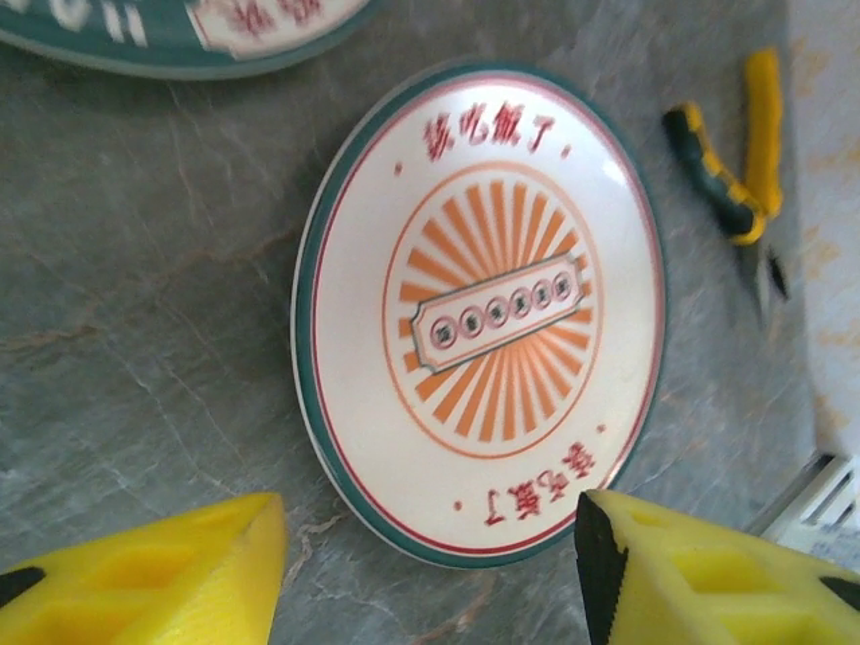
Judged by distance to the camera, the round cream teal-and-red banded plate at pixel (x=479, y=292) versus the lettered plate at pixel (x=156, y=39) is farther.
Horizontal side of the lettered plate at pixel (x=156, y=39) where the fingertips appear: right
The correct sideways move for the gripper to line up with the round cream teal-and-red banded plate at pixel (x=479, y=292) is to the right.
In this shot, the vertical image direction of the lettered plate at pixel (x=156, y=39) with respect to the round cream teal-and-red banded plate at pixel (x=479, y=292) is up.
